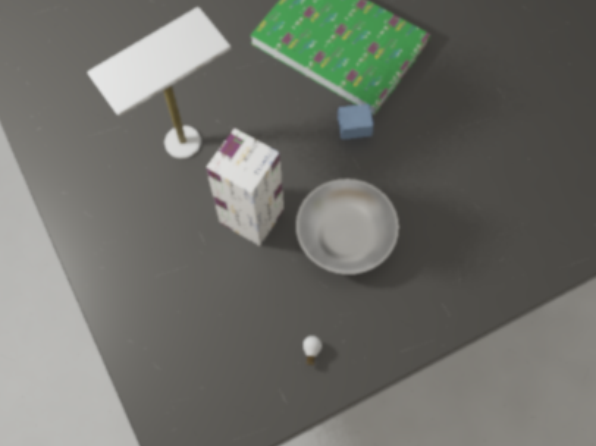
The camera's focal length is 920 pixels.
The bowl at <347, 226> has a depth from the camera of 1.40 m.
The direct distance between the block at <355, 121> and the point at <251, 162> works out to 0.27 m.
Measured from the camera, the box at <247, 185> is 1.21 m away.
The camera sees the book at <339, 40> at a depth of 1.50 m.
From the camera, the point at <251, 131> is more distant than the point at <138, 62> by 0.24 m.
